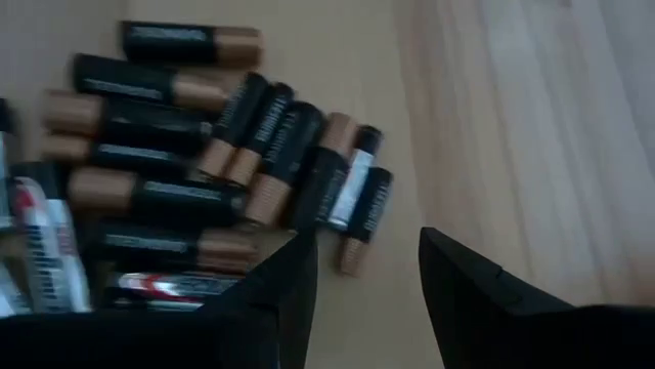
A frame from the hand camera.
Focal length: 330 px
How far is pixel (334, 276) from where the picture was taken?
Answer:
126 mm or so.
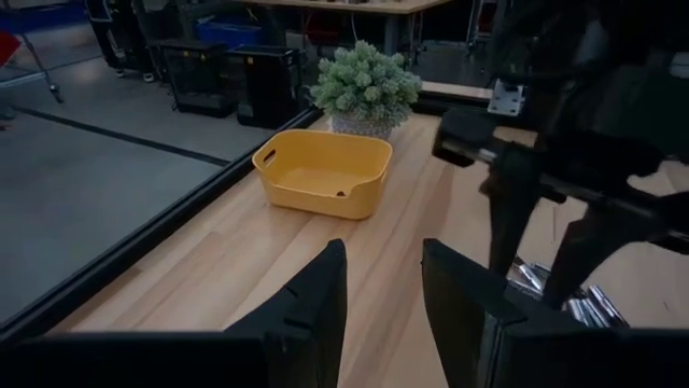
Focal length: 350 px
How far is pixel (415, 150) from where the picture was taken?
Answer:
537 mm or so.
